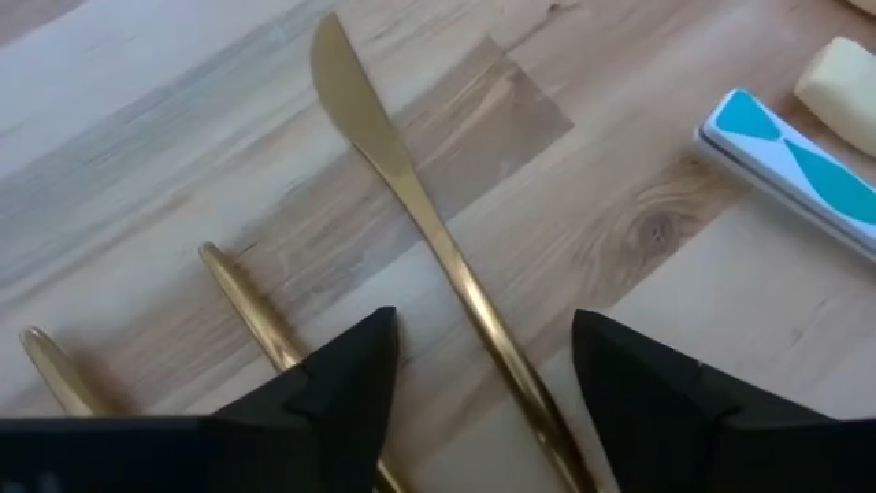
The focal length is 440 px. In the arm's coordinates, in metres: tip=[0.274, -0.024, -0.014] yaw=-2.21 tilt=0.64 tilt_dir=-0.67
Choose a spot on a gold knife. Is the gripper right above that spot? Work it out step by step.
Gold knife: pixel (409, 206)
Going straight down, the gripper lands at: (483, 327)
Offset right in the picture: about -0.019 m
Offset up in the picture: about 0.032 m
Picture right, in the arm's axes = (cos(yaw), sin(yaw)) = (cos(-2.21), sin(-2.21)) = (-0.597, -0.803)
Picture up, in the arm's axes = (-sin(yaw), cos(yaw)) = (0.803, -0.597)
Move = offset right * picture right + offset up * picture up = -0.019 * (-0.597, -0.803) + 0.032 * (0.803, -0.597) = (0.037, -0.004) m
Goal = tip + move = (0.274, -0.024) + (0.037, -0.004) = (0.311, -0.028) m
Length of the move = sqrt(0.037^2 + (-0.004)^2) = 0.037 m
Lined up (within 0.02 m)? 0.037 >= 0.02, so no
